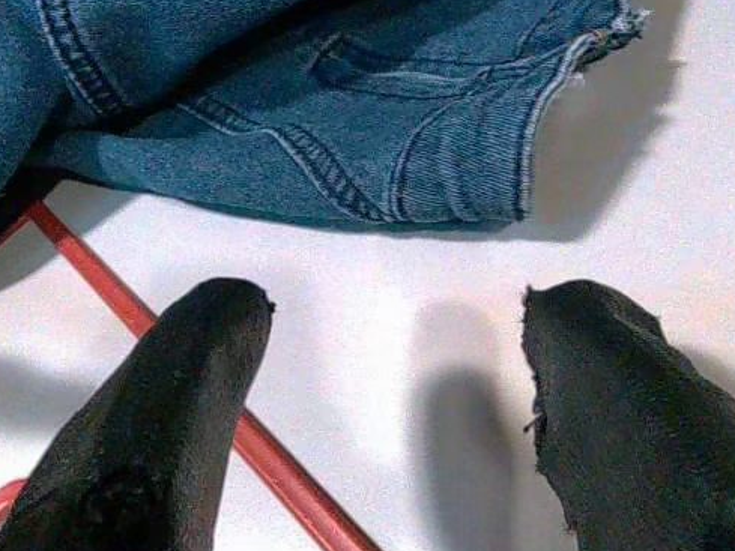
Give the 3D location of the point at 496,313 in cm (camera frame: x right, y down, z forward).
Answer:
(3.1, 0.9, 14.6)

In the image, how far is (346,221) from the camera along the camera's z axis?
0.573 feet

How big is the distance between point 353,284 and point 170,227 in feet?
0.249

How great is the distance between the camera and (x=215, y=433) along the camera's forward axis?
0.258 ft

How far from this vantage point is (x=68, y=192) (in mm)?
228

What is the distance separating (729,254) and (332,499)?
0.344ft

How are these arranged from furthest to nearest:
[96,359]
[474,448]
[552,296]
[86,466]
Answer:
[96,359], [474,448], [552,296], [86,466]

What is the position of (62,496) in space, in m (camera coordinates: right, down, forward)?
(-0.031, 0.022, 0.060)

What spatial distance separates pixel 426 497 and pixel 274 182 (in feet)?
0.309

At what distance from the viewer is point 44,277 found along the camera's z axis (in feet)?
0.674

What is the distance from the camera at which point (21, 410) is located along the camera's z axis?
0.175 m

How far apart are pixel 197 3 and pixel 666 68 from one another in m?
0.135

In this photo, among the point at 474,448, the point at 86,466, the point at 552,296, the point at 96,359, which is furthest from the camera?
the point at 96,359

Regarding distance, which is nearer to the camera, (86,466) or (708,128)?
(86,466)

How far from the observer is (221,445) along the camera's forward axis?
3.25 inches

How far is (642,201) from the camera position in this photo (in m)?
0.151

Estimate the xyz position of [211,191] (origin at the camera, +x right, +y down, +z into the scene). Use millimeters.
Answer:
(-49, -26, 184)

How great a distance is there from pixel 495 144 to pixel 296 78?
7.9 centimetres

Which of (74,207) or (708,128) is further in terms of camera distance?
(74,207)

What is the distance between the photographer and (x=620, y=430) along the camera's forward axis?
0.073 metres

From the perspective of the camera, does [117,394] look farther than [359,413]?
No

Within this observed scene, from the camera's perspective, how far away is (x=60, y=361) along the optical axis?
18.1cm

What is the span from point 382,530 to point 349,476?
0.043 feet
